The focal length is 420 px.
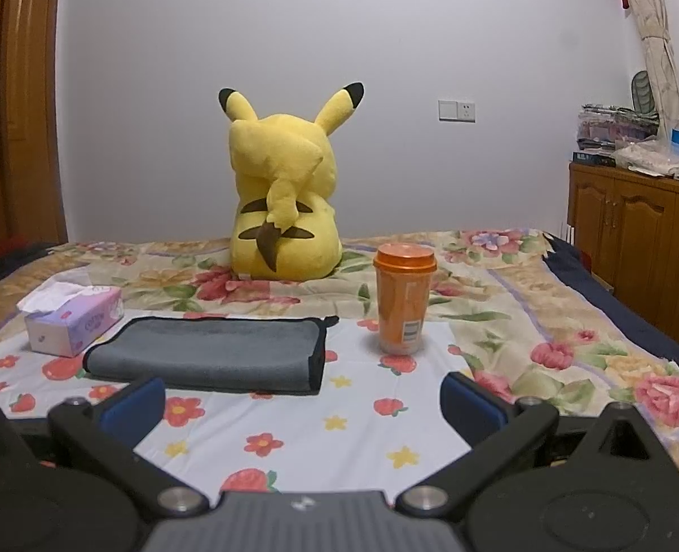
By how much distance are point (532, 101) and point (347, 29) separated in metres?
0.901

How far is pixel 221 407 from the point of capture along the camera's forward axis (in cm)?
41.6

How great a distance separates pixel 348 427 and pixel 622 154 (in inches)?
62.60

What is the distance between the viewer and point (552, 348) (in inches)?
22.62

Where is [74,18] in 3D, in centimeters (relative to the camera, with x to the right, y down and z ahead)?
(-134.3, -135.6, 153.5)

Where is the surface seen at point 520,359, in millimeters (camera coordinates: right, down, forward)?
(254, 115, 536)

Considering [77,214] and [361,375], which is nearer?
[361,375]

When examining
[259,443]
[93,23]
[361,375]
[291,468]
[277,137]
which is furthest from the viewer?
[93,23]

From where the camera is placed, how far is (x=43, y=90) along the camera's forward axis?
153.9cm

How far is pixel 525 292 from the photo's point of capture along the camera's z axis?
793mm

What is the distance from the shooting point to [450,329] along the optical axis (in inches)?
24.88

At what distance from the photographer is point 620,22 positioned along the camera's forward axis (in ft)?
4.856

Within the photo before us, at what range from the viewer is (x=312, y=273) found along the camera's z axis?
2.838 ft

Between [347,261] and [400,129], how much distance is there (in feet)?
3.271

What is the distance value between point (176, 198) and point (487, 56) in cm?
159.7

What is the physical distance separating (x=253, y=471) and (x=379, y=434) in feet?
0.414

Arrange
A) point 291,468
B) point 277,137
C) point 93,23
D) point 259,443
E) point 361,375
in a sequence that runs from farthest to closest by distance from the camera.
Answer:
point 93,23
point 277,137
point 361,375
point 259,443
point 291,468

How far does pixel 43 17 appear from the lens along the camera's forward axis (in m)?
1.400

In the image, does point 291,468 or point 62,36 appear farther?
point 62,36

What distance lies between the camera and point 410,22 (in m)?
1.592

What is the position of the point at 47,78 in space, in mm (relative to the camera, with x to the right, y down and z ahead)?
(-1447, -1010, 1547)

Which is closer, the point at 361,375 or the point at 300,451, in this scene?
the point at 300,451

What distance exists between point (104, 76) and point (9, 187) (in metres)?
1.103
